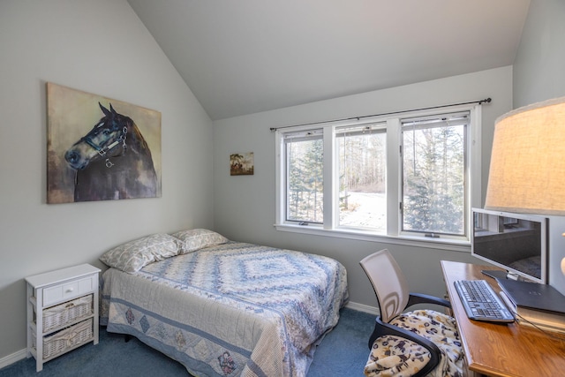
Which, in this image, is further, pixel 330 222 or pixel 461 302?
pixel 330 222

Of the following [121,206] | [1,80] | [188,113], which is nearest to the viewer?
[1,80]

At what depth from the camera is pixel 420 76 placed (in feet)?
7.73

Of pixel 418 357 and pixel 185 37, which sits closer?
pixel 418 357

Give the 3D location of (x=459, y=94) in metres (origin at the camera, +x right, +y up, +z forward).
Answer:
(1.62, 0.86, 2.25)

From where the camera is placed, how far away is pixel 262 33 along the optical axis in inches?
96.5

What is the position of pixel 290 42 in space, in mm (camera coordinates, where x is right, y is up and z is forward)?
(75, 1460, 2455)

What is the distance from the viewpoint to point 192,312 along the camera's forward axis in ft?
5.71

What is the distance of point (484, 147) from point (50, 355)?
395 centimetres

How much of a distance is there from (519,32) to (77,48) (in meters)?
3.77

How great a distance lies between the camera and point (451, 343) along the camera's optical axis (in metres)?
1.36

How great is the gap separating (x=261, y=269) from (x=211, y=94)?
2447 mm

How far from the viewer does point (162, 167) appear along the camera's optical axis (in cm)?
308

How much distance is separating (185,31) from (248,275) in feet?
8.77

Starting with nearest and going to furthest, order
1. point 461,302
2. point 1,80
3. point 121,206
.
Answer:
point 461,302, point 1,80, point 121,206

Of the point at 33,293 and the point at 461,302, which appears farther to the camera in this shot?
the point at 33,293

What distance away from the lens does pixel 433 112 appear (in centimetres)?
234

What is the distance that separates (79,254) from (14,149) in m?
1.04

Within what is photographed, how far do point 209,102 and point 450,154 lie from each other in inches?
120

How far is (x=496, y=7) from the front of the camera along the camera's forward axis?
1.79 m

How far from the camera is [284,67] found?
2.71m

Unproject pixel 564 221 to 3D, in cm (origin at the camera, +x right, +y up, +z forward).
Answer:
(142, -16, 123)

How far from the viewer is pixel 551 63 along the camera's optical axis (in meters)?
1.43
